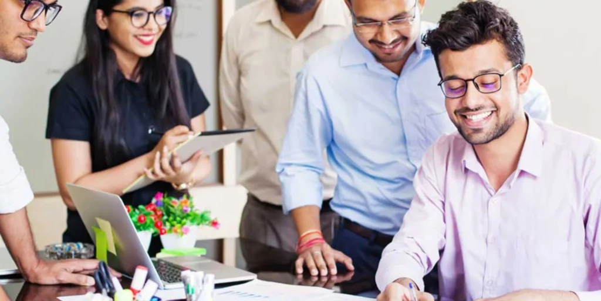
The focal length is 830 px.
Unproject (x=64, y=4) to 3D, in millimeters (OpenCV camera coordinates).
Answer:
(-1173, -721, 4113)

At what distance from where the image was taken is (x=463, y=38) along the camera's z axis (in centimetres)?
197

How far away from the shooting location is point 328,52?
8.73ft

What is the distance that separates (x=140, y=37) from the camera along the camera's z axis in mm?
2729

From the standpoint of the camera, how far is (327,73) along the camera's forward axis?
103 inches

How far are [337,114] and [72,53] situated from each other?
204 centimetres

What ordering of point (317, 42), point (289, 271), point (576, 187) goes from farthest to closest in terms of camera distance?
point (317, 42)
point (289, 271)
point (576, 187)

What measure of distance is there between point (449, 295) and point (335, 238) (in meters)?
0.60

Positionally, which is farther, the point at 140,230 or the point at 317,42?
the point at 317,42

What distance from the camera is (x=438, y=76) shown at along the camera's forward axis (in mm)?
2518

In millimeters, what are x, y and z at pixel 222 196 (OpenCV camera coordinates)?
(-441, 256, 4664)

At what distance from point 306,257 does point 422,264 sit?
0.39 metres

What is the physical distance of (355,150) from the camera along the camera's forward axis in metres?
2.57

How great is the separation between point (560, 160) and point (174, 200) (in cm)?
113

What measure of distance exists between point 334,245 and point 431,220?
0.59 m

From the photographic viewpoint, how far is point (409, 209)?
2201 millimetres

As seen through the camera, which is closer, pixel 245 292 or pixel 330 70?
pixel 245 292

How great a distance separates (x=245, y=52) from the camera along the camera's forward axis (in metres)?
3.62

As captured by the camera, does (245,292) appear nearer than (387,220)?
Yes

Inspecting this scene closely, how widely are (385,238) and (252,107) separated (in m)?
1.24

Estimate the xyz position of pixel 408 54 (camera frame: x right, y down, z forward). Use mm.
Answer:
(330, -292, 2523)

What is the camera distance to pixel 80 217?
8.96ft

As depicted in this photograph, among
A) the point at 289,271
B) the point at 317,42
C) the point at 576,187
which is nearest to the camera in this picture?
the point at 576,187
